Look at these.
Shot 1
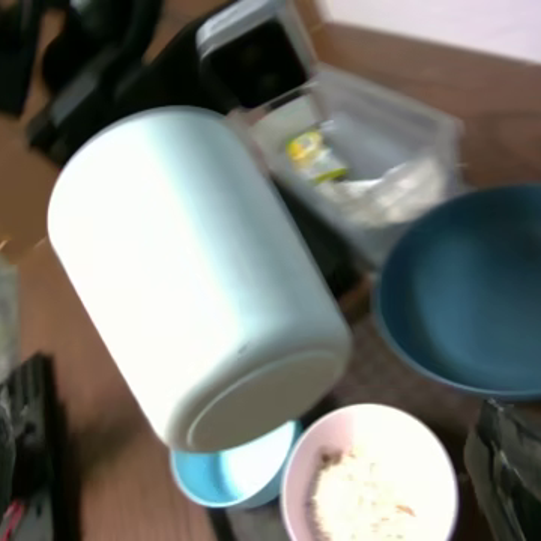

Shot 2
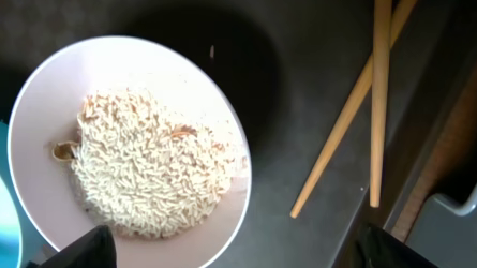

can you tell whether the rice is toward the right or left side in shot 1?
right

